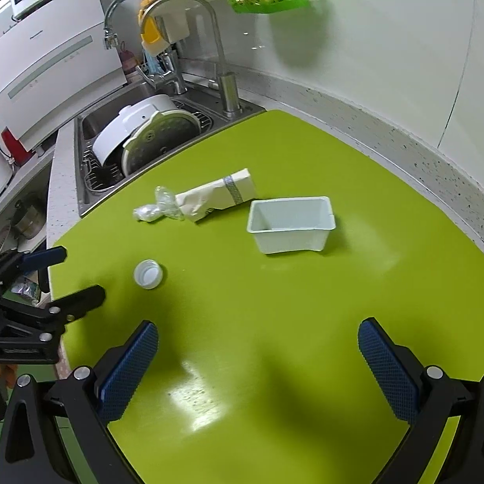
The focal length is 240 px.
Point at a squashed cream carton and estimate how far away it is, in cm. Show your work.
Location: (217, 194)
Edge pixels: (180, 210), (253, 182)
Size in the image = √((253 - 180)² + (210 - 182)²) = 78 px
True size ≈ 8.6 cm
Depth = focal length · true size / size in the image = 240 · 8.6 / 78 = 26.5 cm
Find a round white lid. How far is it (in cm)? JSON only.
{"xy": [148, 274], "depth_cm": 25.4}
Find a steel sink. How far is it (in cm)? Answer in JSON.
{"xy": [94, 121], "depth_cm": 69.5}
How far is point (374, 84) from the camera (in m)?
0.254
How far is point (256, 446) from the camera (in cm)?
16.0
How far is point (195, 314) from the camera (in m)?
0.228
